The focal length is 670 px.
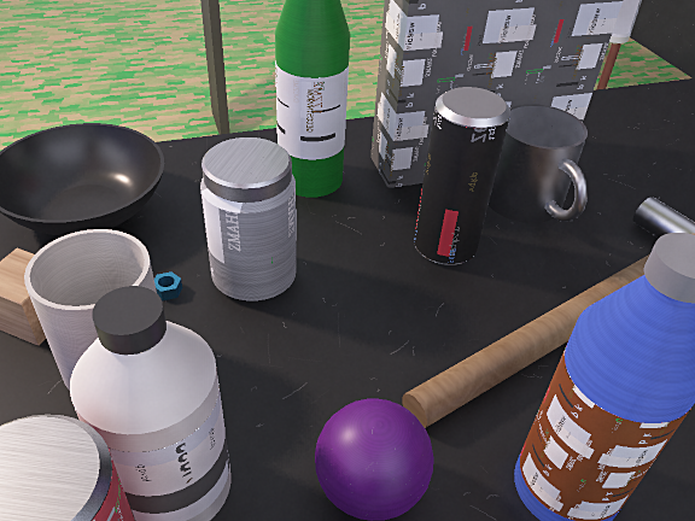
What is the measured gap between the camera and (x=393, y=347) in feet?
1.57

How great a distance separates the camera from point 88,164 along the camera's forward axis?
1.988ft

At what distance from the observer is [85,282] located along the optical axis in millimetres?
443

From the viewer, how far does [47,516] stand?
0.805ft

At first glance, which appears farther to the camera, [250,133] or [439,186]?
[250,133]

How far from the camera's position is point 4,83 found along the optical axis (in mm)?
2588

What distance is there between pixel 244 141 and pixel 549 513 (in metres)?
0.31

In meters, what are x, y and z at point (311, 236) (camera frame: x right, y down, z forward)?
(-0.030, -0.020, 0.566)

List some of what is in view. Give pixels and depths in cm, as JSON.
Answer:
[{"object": "can", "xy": [460, 173], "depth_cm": 48.4}, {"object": "nut", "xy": [170, 282], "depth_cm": 51.1}, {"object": "jar", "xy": [250, 217], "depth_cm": 44.5}]

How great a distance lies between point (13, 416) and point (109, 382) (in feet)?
0.55

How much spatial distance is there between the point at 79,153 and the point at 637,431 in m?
0.51

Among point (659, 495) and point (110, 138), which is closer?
point (659, 495)

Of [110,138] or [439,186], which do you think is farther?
[110,138]

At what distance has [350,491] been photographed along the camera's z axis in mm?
342

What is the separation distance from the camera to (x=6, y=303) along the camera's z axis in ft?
1.45

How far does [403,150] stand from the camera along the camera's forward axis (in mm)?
599

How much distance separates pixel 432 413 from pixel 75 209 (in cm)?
35.5

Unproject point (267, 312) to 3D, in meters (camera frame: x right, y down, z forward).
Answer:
(-0.060, 0.039, 0.497)
